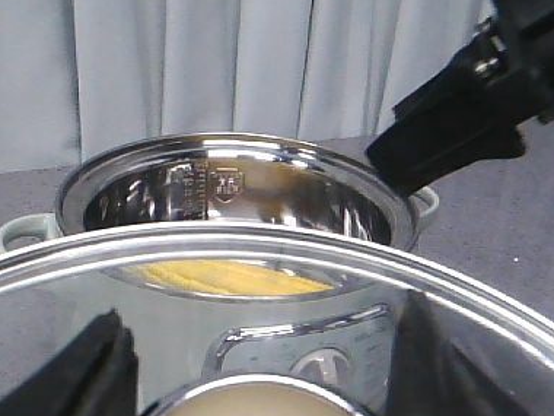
[INFO] the point at [441, 272] depth from viewpoint: 0.193 m
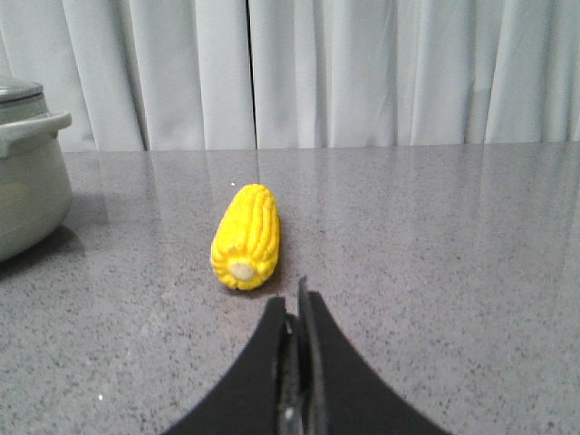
[INFO] the point at [255, 77] depth from viewpoint: 0.737 m
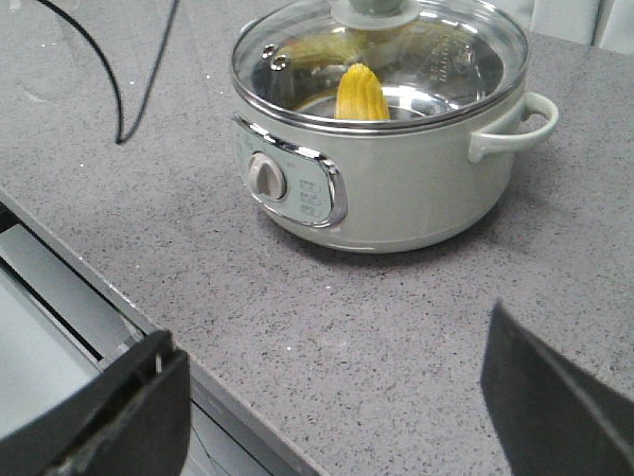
[INFO] the point at [76, 112] depth from viewpoint: 0.656 m
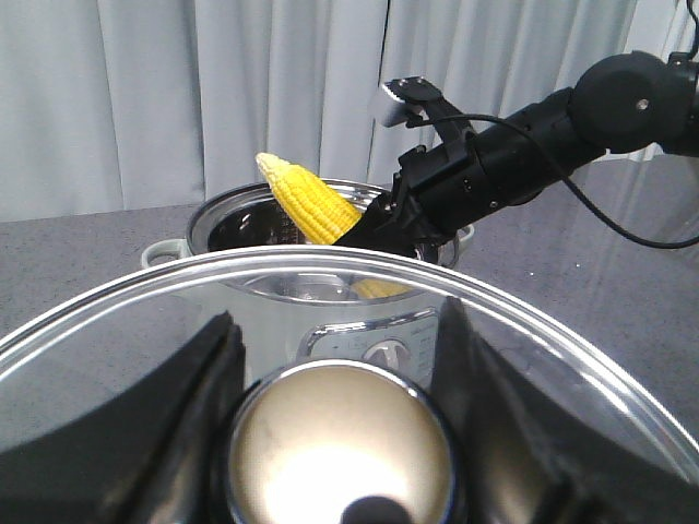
[INFO] the point at [624, 430] depth from viewpoint: 0.140 m
